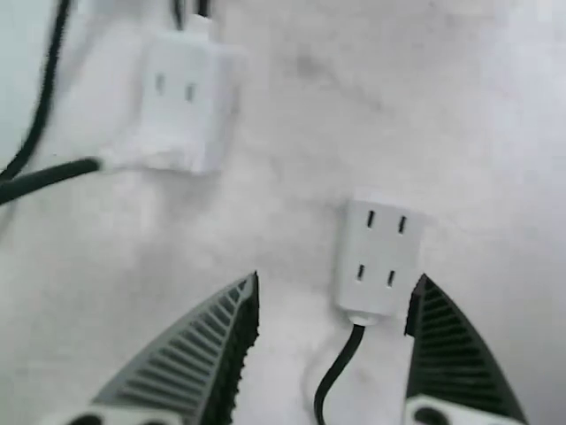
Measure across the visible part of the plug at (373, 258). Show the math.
Actual size ≈ 3.1 cm
Endpoints: (338, 253), (417, 266)
Size in pixels = √((417 − 338)² + (266 − 253)²) = 80 px
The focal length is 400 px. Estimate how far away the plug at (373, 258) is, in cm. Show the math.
Depth = focal length × actual size / size in pixels = 400 × 3.1 / 80 = 15.5 cm
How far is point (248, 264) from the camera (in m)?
0.18
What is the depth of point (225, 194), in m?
0.17
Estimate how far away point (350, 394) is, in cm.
18.9
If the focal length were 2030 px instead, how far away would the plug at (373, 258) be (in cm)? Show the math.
Depth = focal length × actual size / size in pixels = 2030 × 3.1 / 80 = 78.7 cm
